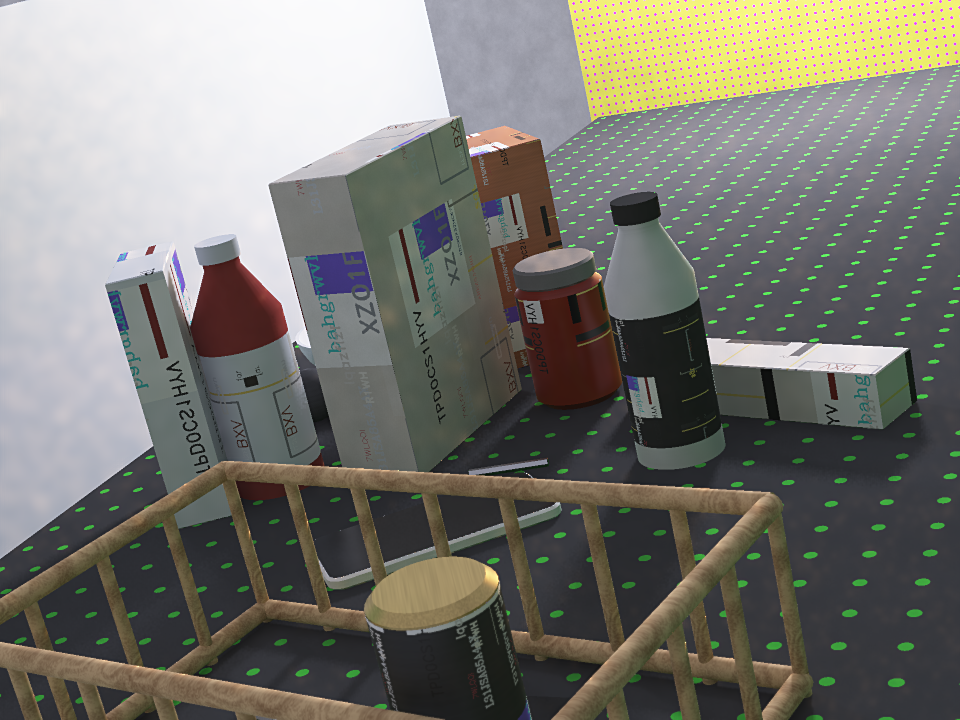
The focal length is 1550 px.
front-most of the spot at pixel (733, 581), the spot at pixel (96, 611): The spot at pixel (733, 581)
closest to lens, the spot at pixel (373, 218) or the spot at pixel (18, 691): The spot at pixel (18, 691)
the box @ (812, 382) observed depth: 39.4 inches
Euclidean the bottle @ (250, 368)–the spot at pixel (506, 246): 10.1 inches
